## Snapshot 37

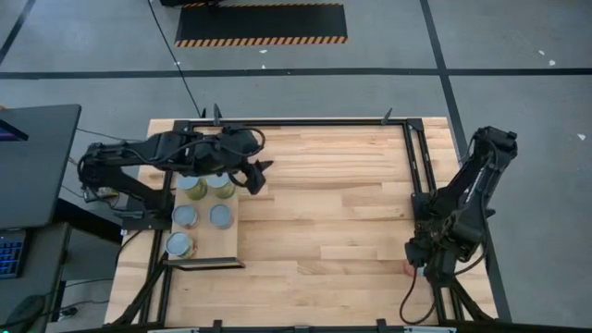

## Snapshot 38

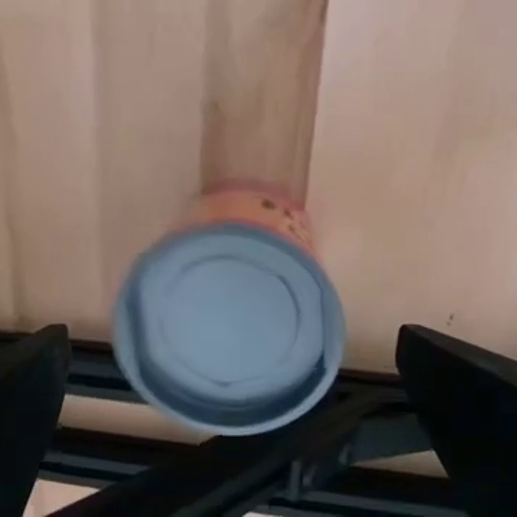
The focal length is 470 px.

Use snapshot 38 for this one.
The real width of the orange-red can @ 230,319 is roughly 6.1 centimeters.
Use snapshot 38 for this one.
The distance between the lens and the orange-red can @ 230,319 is 12.4 centimeters.
